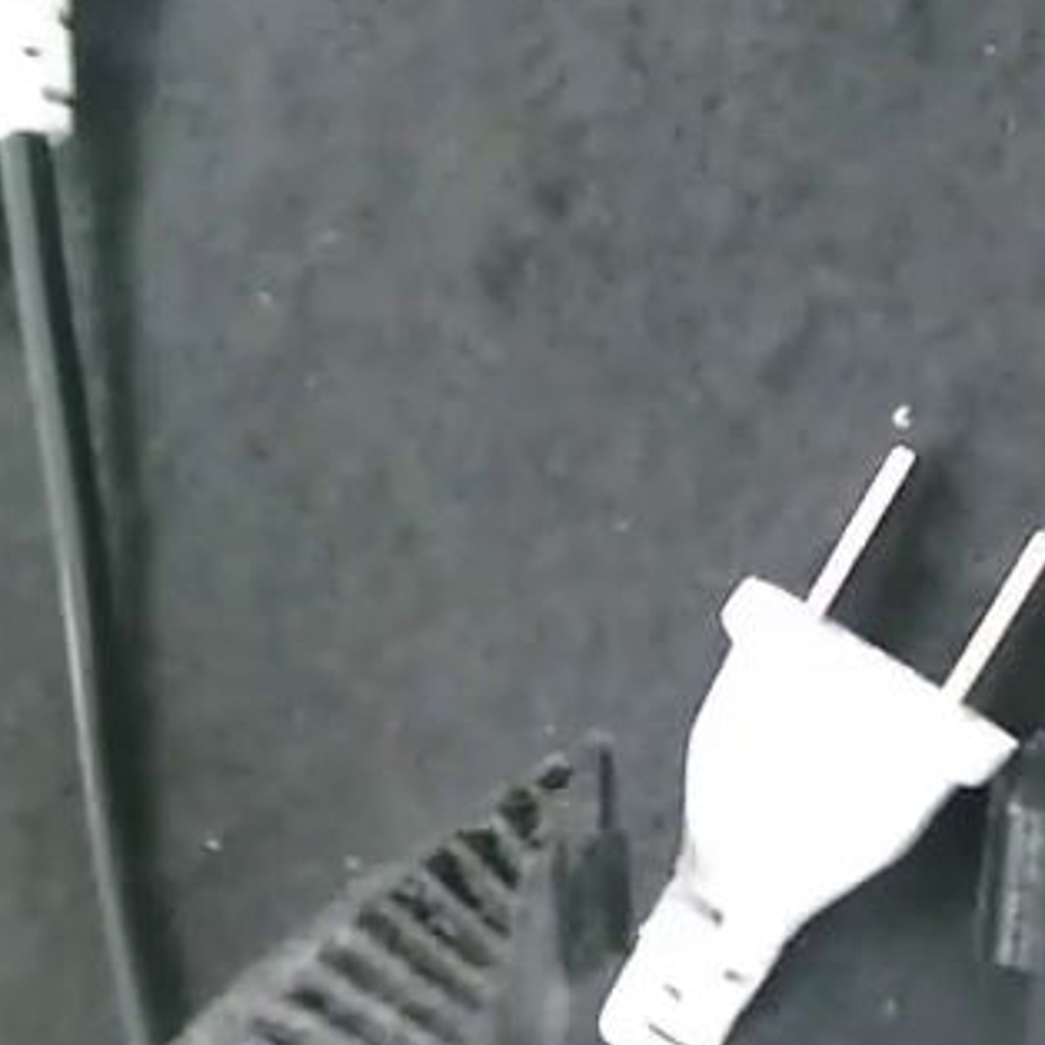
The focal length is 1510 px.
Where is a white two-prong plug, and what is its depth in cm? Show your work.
Position in the image: (827, 750)
Edges: (716, 678), (900, 857)
Size in the image = √((900 − 716)² + (857 − 678)²) = 257 px
Physical size ≈ 2.0 cm
Depth = focal length × physical size / size in the image = 1510 × 2.0 / 257 = 11.8 cm
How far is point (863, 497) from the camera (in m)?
0.122
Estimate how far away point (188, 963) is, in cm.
14.4
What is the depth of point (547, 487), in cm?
13.0
